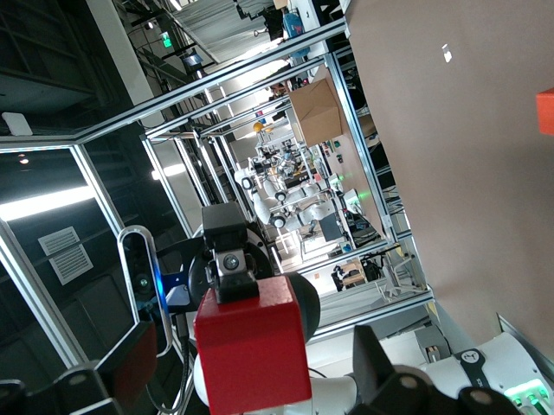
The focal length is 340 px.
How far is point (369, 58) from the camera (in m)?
1.10
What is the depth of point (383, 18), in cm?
85.7
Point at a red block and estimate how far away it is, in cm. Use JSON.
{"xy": [248, 339], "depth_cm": 20.9}
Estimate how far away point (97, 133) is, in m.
1.31
